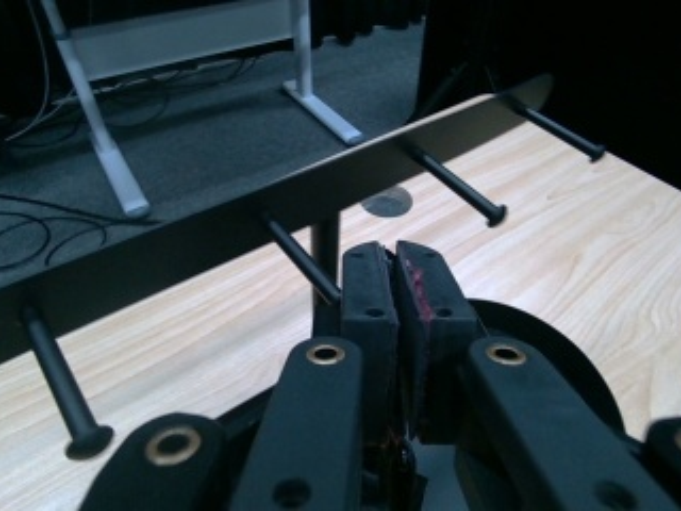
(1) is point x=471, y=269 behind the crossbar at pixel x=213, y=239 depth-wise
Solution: Yes
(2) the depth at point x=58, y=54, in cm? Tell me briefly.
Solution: Point x=58, y=54 lies at roughly 154.6 centimeters from the camera.
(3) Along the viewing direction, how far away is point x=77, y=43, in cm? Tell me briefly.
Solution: Measured from the camera, point x=77, y=43 is 131.9 centimeters away.
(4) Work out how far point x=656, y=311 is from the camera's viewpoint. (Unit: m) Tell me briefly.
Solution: The camera is separated from point x=656, y=311 by 0.352 meters.
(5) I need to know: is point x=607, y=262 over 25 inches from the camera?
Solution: No
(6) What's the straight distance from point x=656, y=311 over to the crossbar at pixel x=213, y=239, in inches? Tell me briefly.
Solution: The 3D distance between point x=656, y=311 and the crossbar at pixel x=213, y=239 comes to 14.1 inches.
